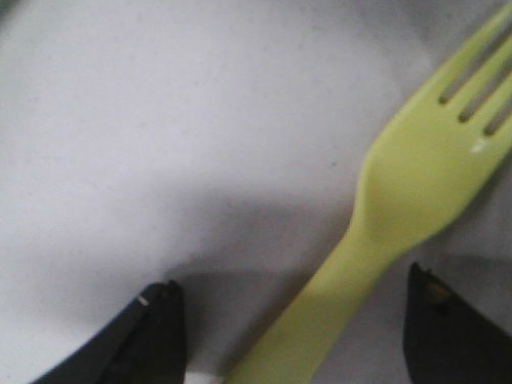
Aim at the fork at (433, 157) image vertical direction: up
the fork at (433, 157) lateral offset from jaws: 3 centimetres right
forward gap from the jaw tips along the tool axis to the fork at (433, 157): 1 centimetre
